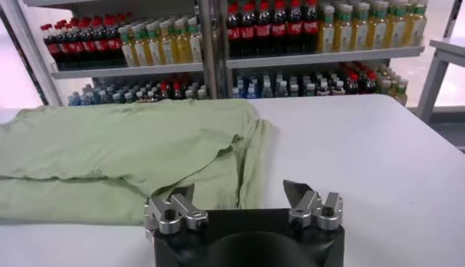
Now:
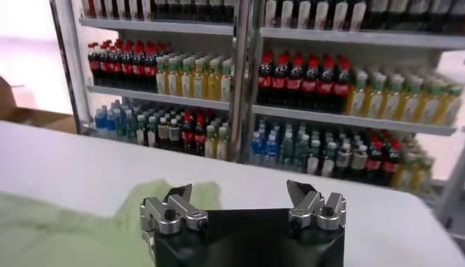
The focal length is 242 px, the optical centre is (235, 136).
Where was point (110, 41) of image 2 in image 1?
[64, 21]
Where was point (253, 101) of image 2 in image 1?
[226, 56]
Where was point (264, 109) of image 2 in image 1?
[239, 62]
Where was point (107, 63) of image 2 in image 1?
[66, 44]
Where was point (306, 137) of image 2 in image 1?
[285, 83]
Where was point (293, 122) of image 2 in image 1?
[269, 73]
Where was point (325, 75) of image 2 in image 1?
[293, 15]
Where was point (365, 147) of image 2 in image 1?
[342, 83]
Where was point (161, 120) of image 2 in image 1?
[138, 94]
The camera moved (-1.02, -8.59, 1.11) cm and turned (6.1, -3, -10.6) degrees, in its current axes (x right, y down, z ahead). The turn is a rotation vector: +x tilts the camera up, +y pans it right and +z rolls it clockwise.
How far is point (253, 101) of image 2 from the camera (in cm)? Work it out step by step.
Match in image 1: (226, 56)
Lens distortion: small
Without the rotation = (226, 56) rotated by (-6.1, 3, 10.6) degrees = (251, 84)
Parallax in y = 84 - 101 = -17 px
Pixels from centre = 84 - 136 = -52 px
Depth = (focal length · move down - pixels from centre · move ahead) / parallax = (242 · (-8.59) - (-52) · 1.11) / (-17) = (-2078.78 - (-57.72)) / (-17) = -2021.06 / (-17) = 118.9 cm
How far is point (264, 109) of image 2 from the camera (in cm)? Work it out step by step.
Match in image 1: (239, 62)
Lens distortion: small
Without the rotation = (239, 62) rotated by (-6.1, 3, 10.6) degrees = (262, 92)
Parallax in y = 92 - 109 = -17 px
Pixels from centre = 92 - 136 = -44 px
Depth = (focal length · move down - pixels from centre · move ahead) / parallax = (242 · (-8.59) - (-44) · 1.11) / (-17) = (-2078.78 - (-48.84)) / (-17) = -2029.94 / (-17) = 119.4 cm
